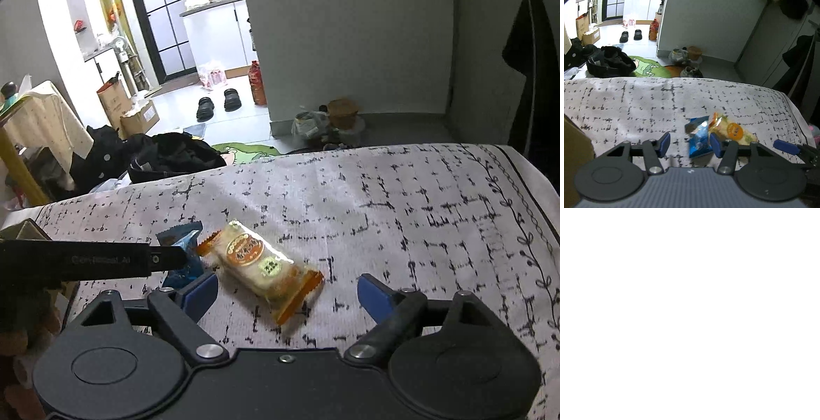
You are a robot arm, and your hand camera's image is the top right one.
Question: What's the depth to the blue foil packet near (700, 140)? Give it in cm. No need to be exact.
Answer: approximately 16 cm

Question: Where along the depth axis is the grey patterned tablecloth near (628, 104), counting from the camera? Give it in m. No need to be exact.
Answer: approximately 0.20 m

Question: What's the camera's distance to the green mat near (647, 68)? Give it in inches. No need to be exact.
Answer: approximately 38 in

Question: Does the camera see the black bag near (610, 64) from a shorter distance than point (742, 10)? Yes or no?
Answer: yes

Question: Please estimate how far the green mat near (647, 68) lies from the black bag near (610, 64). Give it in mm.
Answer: approximately 350 mm

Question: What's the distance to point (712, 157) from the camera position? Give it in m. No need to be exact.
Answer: approximately 0.18 m

